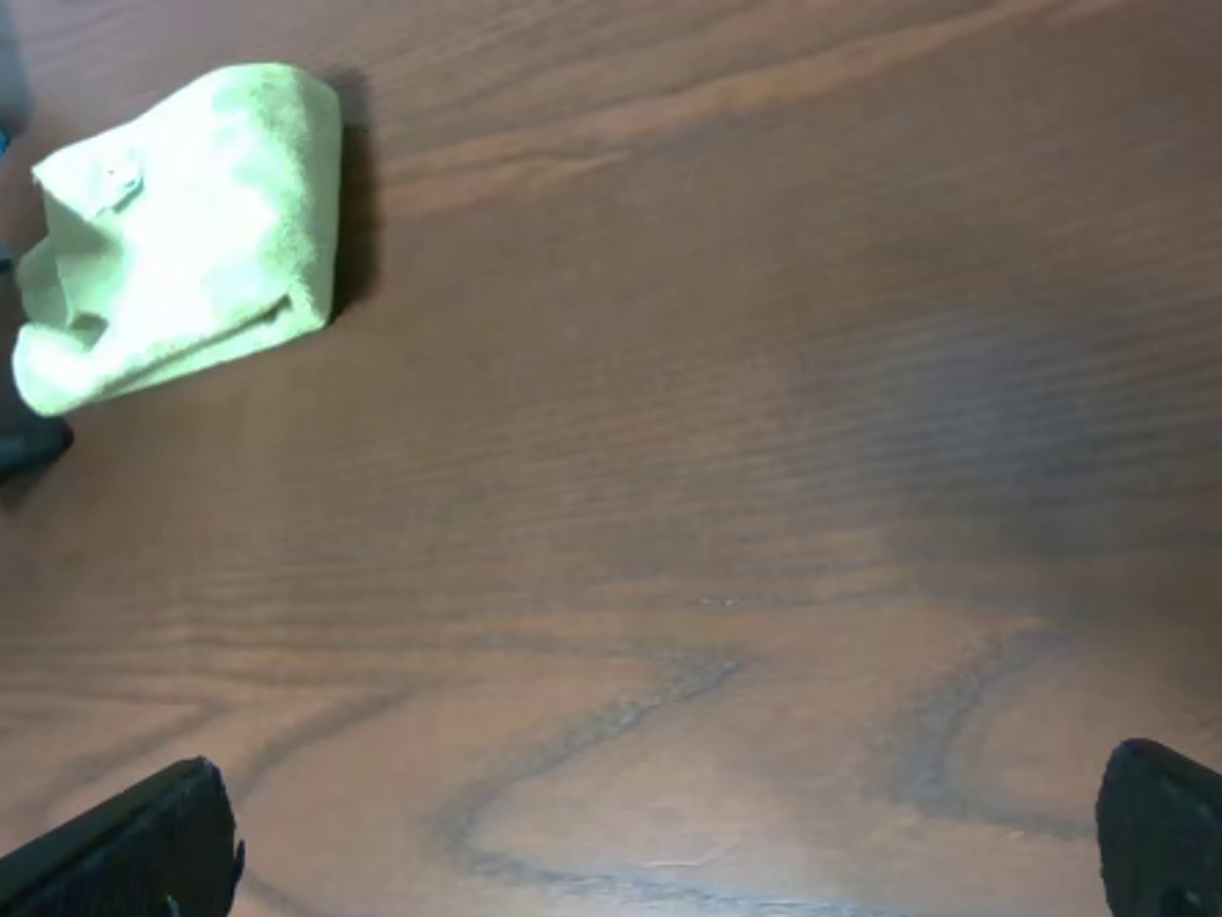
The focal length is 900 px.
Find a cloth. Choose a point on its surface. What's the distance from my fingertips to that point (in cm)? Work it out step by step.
Where the fingertips would meet: pixel (642, 820), depth ~ 9.5 cm
Cloth: pixel (177, 271), depth ~ 34.2 cm
Ahead = object depth - fingertip depth = 34.2 - 9.5 = 24.7 cm
Right of the fingertips ~ -18.0 cm
Down from the fingertips ~ -12.0 cm
Straight-line distance = sqrt(ahead**2 + right**2 + down**2) = sqrt(24.7**2 + (-18.0)**2 + (-12.0)**2) = 32.8 cm
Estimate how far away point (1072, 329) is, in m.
0.24
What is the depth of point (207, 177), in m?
0.34
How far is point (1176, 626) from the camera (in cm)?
21.1
